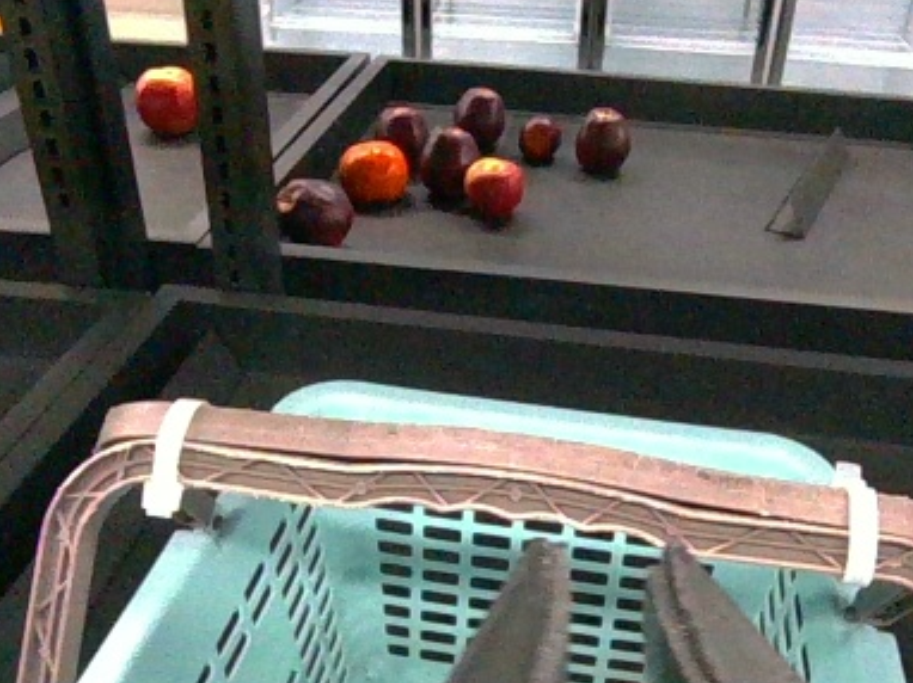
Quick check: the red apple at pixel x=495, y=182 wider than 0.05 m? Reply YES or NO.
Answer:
YES.
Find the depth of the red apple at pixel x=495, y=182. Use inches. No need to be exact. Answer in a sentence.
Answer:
The red apple at pixel x=495, y=182 lies at roughly 47 in from the camera.
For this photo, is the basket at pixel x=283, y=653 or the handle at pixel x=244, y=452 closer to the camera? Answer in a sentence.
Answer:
In this photo, of the basket at pixel x=283, y=653 and the handle at pixel x=244, y=452, the one closer to the camera is the handle.
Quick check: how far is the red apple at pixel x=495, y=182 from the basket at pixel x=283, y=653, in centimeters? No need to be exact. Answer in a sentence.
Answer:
The actual distance between the red apple at pixel x=495, y=182 and the basket at pixel x=283, y=653 is close to 81 cm.
